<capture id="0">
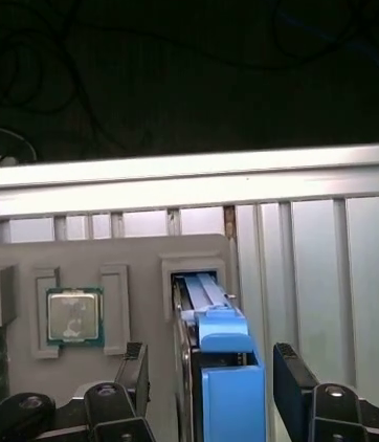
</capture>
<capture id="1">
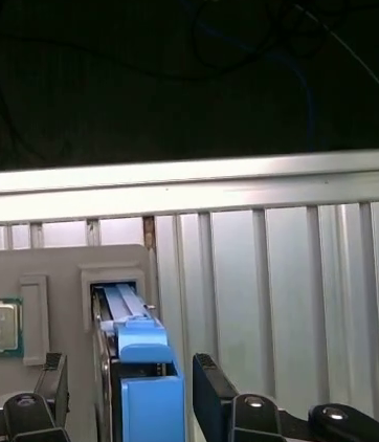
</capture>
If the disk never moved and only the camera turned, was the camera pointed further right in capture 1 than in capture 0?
yes
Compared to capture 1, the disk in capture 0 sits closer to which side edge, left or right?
right
